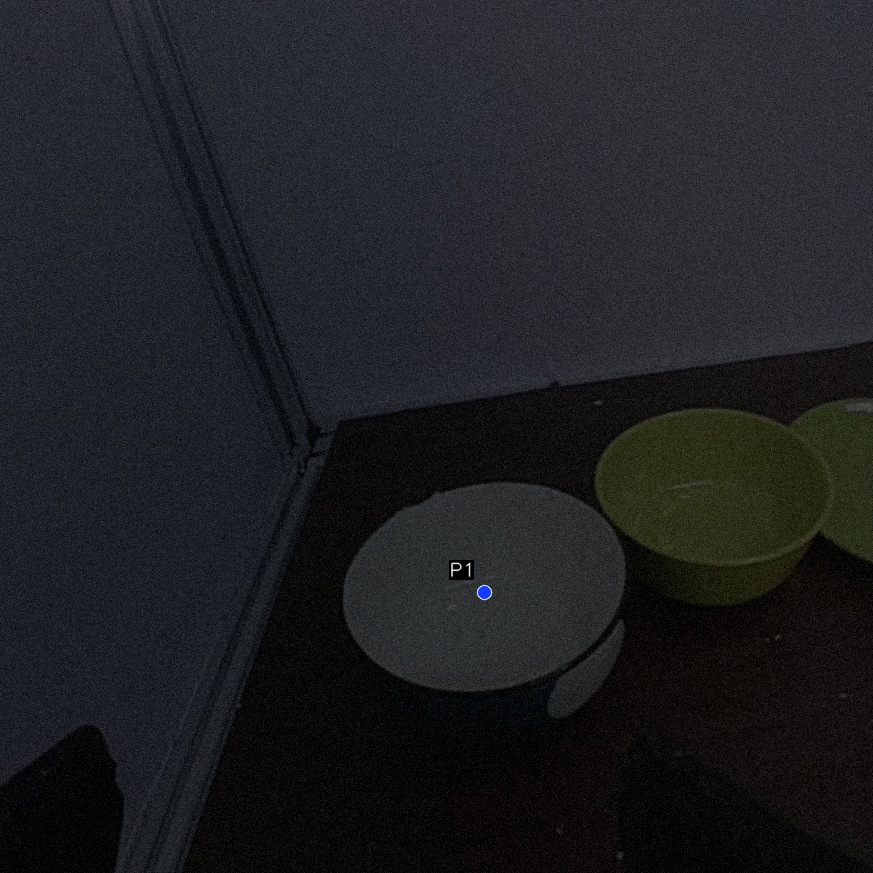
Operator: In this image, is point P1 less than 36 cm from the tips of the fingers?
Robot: yes
